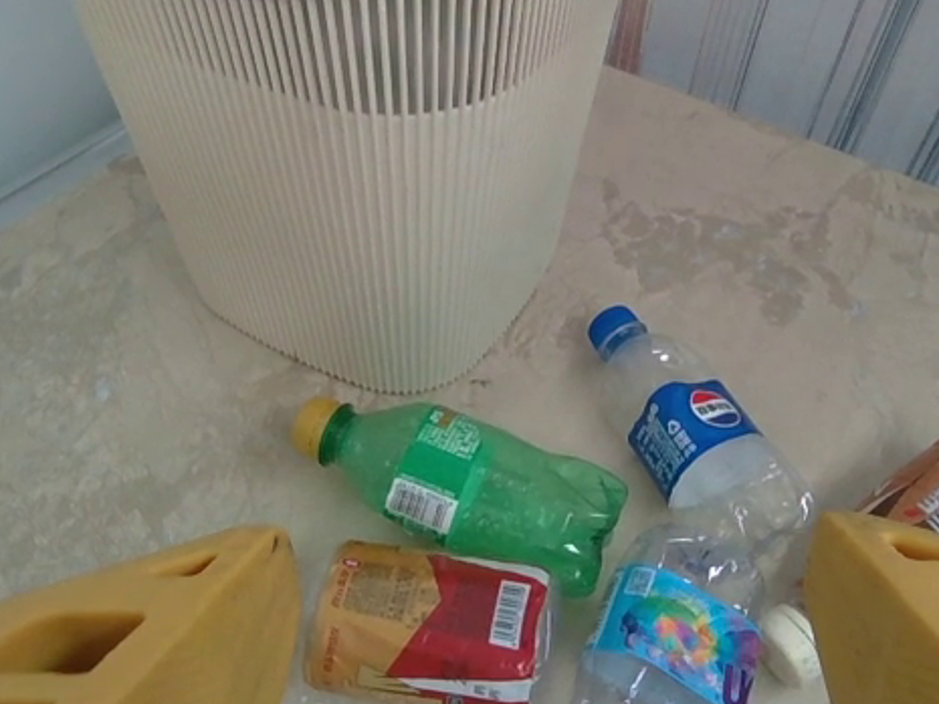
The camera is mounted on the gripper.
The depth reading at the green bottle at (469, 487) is 35 centimeters.
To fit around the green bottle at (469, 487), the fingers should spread 5 centimeters.
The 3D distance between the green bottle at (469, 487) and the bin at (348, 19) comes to 20 centimeters.
